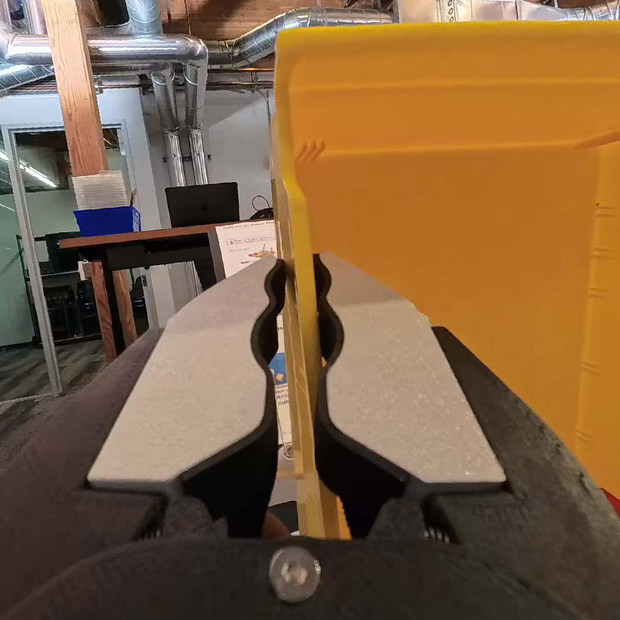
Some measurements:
How much larger is the depth of the point at [55, 296] than that of the point at [336, 196]? Answer in inches.
Answer: 162.6 in
Camera-wise, the point at [151, 226] or the point at [339, 181], which is closer?
Answer: the point at [339, 181]
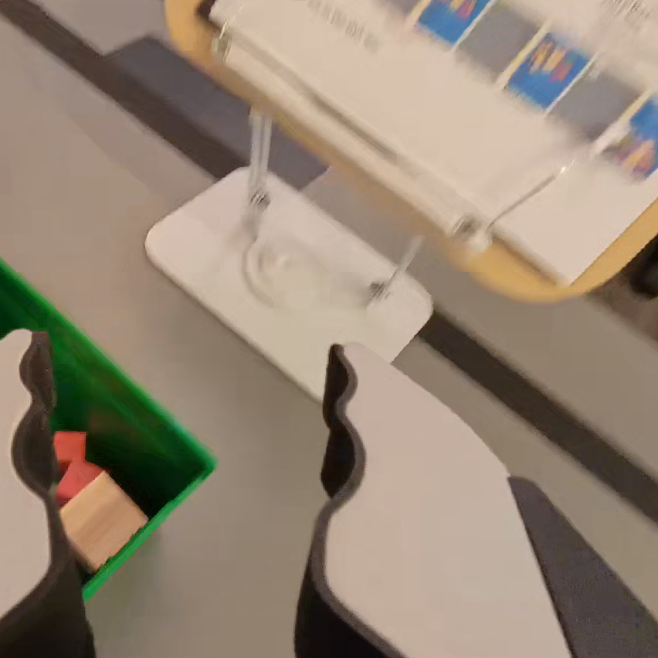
How much larger is the depth of the point at [600, 116] than that of the point at [420, 528]? Answer in inches.
Answer: 12.4 in
Camera-wise, the point at [496, 164] or the point at [264, 381], which is closer?
Answer: the point at [496, 164]
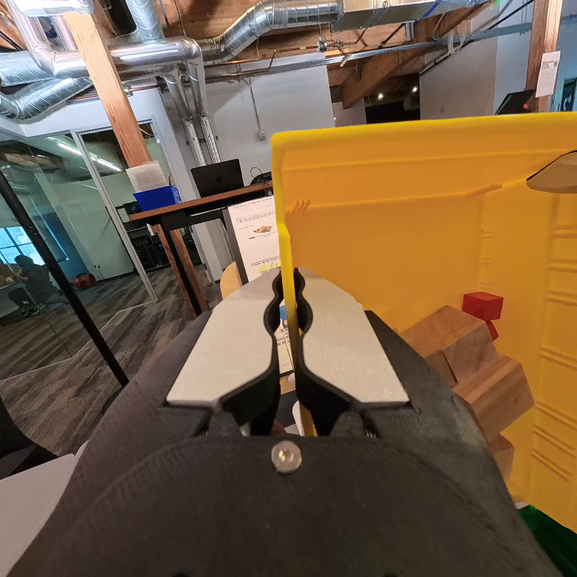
Camera-wise, the point at [108, 13] or the point at [272, 80], which is closer?
Answer: the point at [108, 13]
